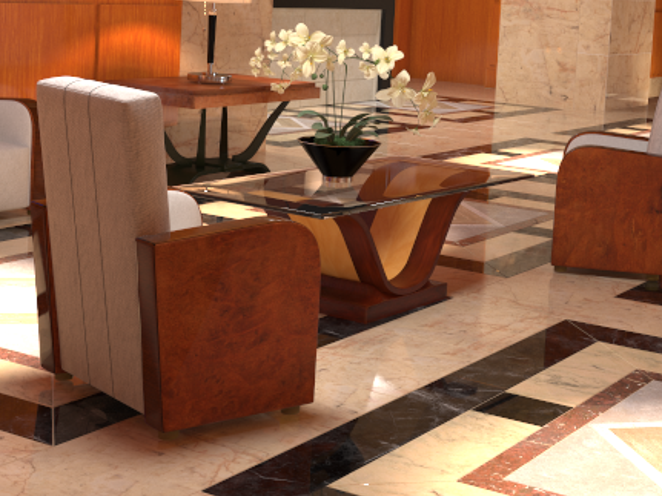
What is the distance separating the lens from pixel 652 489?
3.67 m

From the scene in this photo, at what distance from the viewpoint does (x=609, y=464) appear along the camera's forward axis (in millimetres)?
3837

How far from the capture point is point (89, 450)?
377cm

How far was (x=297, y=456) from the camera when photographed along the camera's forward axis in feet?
12.4

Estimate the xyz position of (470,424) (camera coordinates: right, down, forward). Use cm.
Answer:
(42, 52, 412)

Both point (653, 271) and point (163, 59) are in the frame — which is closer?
point (653, 271)

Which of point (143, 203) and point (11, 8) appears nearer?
point (143, 203)

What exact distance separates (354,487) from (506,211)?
14.5 ft

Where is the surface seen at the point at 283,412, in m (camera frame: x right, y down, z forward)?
(-0.14, 0.48, 4.11)

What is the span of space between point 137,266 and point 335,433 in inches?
29.9

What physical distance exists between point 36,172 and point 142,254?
131 inches

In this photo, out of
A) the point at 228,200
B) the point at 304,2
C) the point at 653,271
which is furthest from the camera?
the point at 304,2

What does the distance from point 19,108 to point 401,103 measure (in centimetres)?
240

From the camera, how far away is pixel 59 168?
4014mm

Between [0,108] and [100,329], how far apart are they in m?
3.19

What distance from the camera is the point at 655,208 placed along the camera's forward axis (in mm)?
6064

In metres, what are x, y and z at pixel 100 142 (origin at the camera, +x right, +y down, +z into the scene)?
(-0.63, -0.29, 3.78)

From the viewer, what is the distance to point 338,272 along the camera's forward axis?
212 inches

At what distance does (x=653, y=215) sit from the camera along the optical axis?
19.9ft

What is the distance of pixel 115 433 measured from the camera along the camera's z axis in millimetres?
3908

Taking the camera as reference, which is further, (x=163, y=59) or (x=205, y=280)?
(x=163, y=59)

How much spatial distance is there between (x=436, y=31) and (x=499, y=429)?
44.3 feet

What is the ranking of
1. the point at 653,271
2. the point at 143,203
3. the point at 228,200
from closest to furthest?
the point at 143,203 < the point at 228,200 < the point at 653,271
